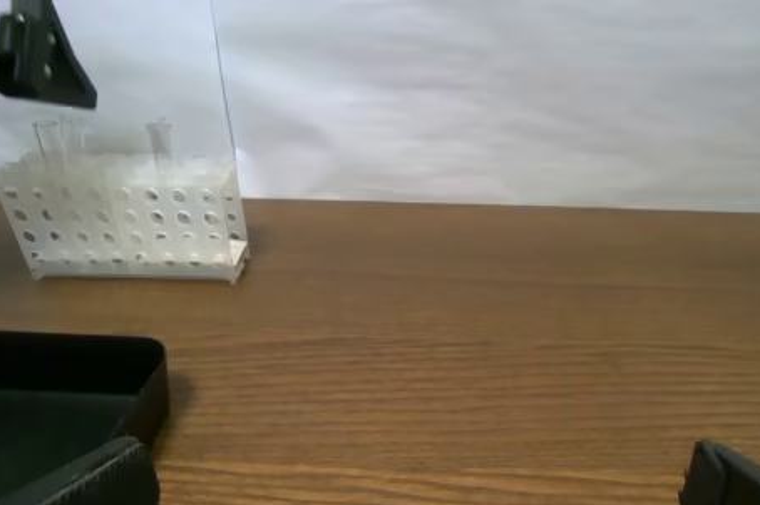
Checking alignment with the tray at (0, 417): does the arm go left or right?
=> left
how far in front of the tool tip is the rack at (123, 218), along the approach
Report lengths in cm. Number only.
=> 32.1
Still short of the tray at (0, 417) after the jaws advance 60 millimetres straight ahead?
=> yes
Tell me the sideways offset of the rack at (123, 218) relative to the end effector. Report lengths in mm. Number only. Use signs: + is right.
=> -261
